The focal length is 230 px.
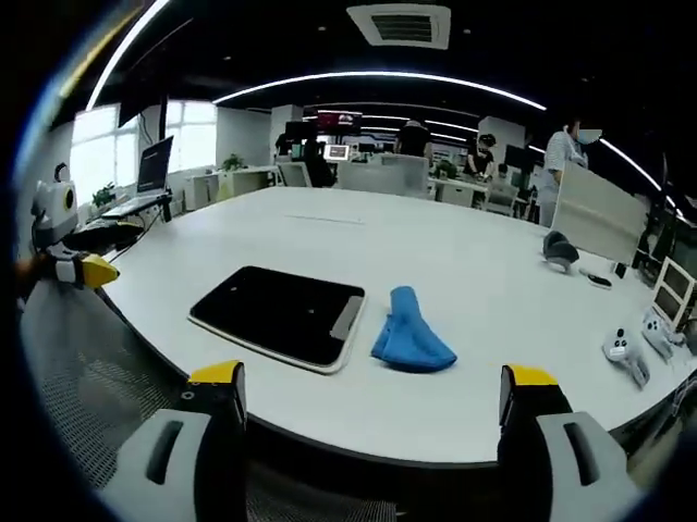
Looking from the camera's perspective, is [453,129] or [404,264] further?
[453,129]

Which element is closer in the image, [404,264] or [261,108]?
[404,264]

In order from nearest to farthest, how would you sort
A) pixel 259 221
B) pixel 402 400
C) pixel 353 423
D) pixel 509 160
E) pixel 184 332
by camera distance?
pixel 353 423 → pixel 402 400 → pixel 184 332 → pixel 259 221 → pixel 509 160

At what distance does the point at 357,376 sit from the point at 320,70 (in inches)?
200.36

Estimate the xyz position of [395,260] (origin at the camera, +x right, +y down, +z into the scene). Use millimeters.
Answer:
(68, -5, 452)

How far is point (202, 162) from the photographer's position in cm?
415.0

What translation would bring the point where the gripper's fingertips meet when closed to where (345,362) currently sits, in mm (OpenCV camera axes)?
(-28, 48, 94)

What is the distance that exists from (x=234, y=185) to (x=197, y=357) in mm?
4130

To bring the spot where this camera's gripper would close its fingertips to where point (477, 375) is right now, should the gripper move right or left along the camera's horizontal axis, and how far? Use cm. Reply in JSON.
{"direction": "right", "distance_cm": 11.4}

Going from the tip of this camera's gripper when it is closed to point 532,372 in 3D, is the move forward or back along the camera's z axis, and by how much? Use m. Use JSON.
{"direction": "back", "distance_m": 0.050}

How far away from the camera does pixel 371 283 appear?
1.214ft

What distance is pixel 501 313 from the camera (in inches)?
11.87

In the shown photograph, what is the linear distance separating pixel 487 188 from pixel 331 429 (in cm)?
317.8

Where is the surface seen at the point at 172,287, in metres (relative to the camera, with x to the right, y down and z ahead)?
(-0.336, 0.044, 0.304)

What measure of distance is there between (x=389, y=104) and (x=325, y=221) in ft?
19.760

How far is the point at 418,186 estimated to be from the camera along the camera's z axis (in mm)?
1846

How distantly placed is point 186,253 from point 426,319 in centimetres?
52.1

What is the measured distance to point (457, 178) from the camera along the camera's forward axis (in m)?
3.244

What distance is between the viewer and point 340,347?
9.14 inches

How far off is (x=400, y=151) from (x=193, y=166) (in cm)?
477.5

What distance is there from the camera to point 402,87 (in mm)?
4118

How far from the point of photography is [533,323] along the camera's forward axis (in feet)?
0.907

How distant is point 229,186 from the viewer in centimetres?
341.8

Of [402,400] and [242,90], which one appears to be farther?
[242,90]

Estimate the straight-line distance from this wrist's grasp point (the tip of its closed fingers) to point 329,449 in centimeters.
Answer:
10.0

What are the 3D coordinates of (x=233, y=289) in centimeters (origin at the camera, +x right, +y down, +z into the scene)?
(-19.8, 4.2, 31.5)

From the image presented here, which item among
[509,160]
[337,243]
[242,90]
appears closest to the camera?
[337,243]
